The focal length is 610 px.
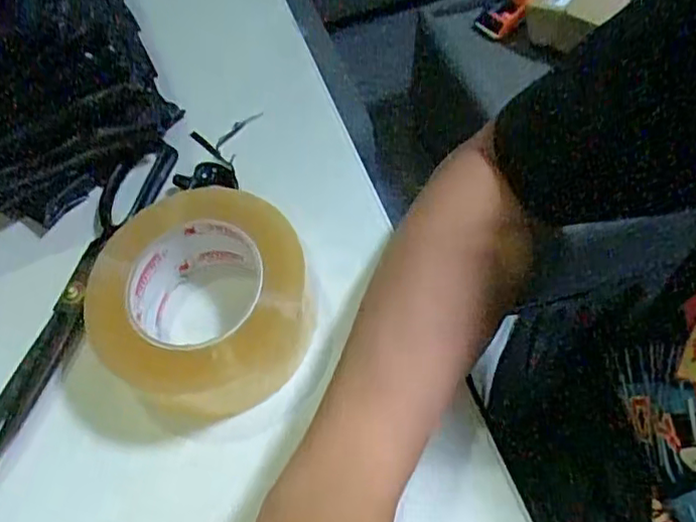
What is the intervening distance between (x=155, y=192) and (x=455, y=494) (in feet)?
0.932

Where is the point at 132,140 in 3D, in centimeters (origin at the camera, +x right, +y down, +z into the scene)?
(-15.2, -8.5, 42.4)

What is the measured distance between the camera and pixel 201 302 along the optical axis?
383mm

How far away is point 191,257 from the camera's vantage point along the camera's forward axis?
1.271 ft

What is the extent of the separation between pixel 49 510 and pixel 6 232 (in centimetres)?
20.3

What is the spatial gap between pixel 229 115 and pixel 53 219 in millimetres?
251

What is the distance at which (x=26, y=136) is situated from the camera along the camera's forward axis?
0.394 m

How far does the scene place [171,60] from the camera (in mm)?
612

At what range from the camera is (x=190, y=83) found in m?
0.623

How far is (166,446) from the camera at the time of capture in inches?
13.39

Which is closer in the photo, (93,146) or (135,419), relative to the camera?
(135,419)

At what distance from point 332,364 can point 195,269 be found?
11.0cm

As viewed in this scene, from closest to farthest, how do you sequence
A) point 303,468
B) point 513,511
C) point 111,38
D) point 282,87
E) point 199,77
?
point 303,468
point 513,511
point 111,38
point 282,87
point 199,77

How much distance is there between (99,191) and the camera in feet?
1.412

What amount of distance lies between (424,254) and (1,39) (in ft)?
0.908

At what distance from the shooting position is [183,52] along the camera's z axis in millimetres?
591

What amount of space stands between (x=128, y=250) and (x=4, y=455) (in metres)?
0.135

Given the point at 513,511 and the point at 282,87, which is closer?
the point at 513,511

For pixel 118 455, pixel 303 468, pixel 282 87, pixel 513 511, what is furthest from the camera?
pixel 282 87

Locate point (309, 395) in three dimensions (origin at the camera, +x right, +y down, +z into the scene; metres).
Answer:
(-0.022, 0.077, 0.349)

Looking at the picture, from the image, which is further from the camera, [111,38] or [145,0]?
[145,0]

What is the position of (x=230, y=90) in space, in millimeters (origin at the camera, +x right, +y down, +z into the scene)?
(-116, -167, 595)

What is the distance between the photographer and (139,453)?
33.9 cm
